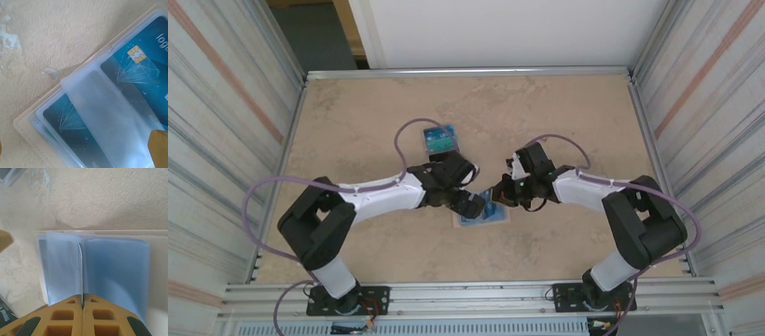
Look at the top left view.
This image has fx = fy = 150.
the cards @ [166, 88] vertical alignment error from the tool axis, hand camera (meters; count down as positive)	-0.018
fingertip advance needed to reach the cards @ [166, 88] (meters)	0.033
gripper lateral delta to the cards @ [166, 88] (meters; use signs: + is left)	-0.072
